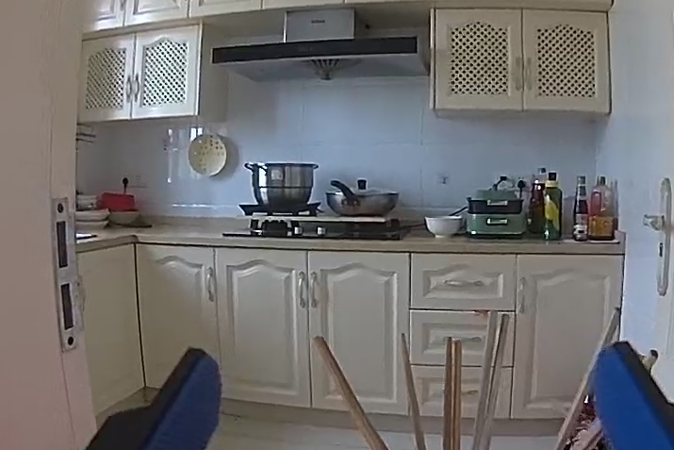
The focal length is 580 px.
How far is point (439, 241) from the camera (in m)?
2.260
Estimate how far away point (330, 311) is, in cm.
225.0
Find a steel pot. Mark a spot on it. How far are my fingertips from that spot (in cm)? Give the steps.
Where the fingertips would meet: at (402, 353), depth: about 13.1 cm
Steel pot: at (282, 186), depth: about 249.4 cm
Forward = object depth - fingertip depth = 249.4 - 13.1 = 236.3 cm
Right of the fingertips: about -52.7 cm
Down from the fingertips: about -10.2 cm
Straight-line distance = sqrt(forward^2 + right^2 + down^2) = sqrt(236.3^2 + (-52.7)^2 + (-10.2)^2) = 242.3 cm
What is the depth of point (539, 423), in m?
2.156
